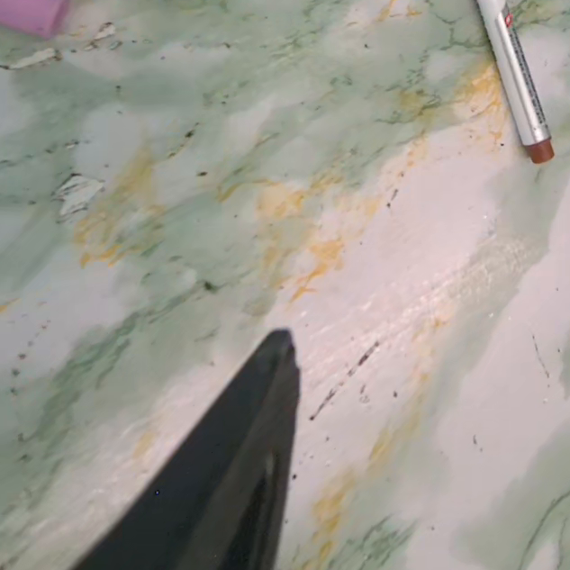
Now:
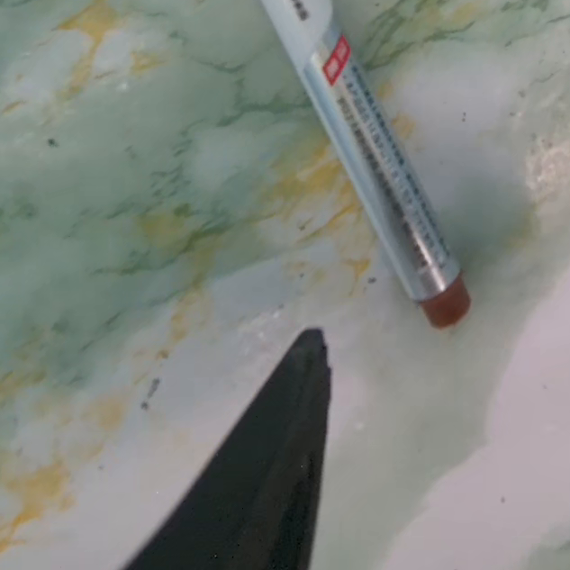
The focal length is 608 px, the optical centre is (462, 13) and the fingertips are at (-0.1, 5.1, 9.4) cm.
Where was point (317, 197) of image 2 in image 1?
[480, 94]
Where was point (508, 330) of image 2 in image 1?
[561, 183]
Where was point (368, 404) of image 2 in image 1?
[497, 218]
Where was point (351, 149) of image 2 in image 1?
[511, 61]
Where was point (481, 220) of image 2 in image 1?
[551, 118]
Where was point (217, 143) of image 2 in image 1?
[439, 59]
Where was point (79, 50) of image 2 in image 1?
[385, 1]
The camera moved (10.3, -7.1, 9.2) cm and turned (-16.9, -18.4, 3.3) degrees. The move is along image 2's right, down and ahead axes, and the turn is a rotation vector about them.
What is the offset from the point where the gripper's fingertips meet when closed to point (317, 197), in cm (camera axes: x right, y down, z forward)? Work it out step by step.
In image 1: (480, 94)
Lens distortion: small
Corrected for the turn = (480, 94) rotated by (16.9, 18.4, -3.3) degrees = (686, -96)
Parallax in x = 686 − 317 = 369 px
Pixels from centre = 686 − 462 = 224 px
Depth = (focal length × move right − pixels from centre × move ahead) / parallax = (608 × 10.3 − 224 × 9.2) / 369 = (6262.4 − 2060.8) / 369 = 4201.6 / 369 = 11.4 cm
Right of the camera ≈ -2.7 cm
Down from the camera ≈ 3.2 cm
From the fingertips = (right, down, depth) − fingertips = (-2.7, 3.2, 11.4) − (-0.1, 5.1, 9.4) = (-2.6, -1.9, 2.0) cm
Between the fingers? no
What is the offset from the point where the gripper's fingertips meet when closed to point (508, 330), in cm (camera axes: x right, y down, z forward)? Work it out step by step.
In image 1: (561, 183)
Lens distortion: small
Corrected for the turn = (561, 183) rotated by (16.9, 18.4, -3.3) degrees = (779, -6)
Parallax in y = -6 − 330 = -336 px
Pixels from centre = -6 − 13 = -19 px
Depth = (focal length × move down − pixels from centre × move ahead) / parallax = (608 × (-7.1) − (-19) × 9.2) / (-336) = (-4316.8 − (-174.8)) / (-336) = -4142 / (-336) = 12.3 cm
Right of the camera ≈ 0.9 cm
Down from the camera ≈ 6.0 cm
From the fingertips = (right, down, depth) − fingertips = (0.9, 6.0, 12.3) − (-0.1, 5.1, 9.4) = (1.0, 0.9, 2.9) cm
Between the fingers? no
